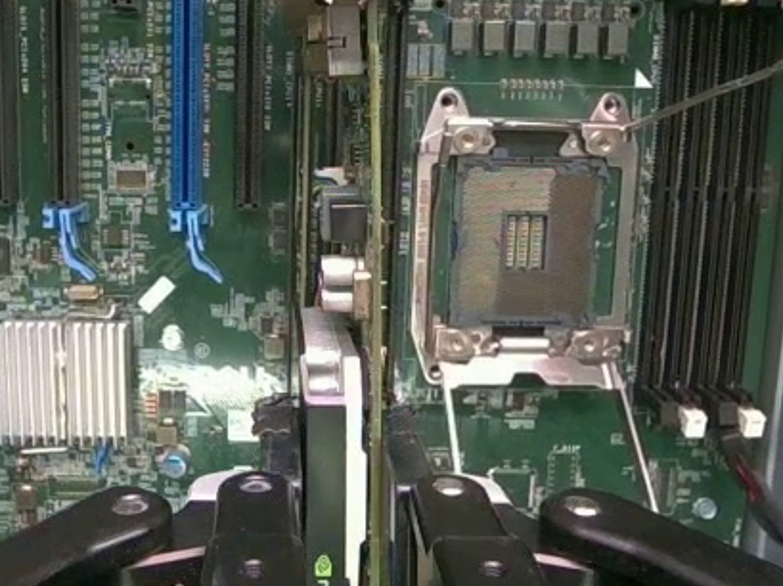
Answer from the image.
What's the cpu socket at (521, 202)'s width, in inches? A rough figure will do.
That'd be about 3in.
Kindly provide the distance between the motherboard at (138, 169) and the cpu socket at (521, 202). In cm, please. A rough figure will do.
Approximately 13cm.
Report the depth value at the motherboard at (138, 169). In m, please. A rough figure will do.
0.25m.
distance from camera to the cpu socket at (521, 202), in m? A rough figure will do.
I'd say 0.26m.
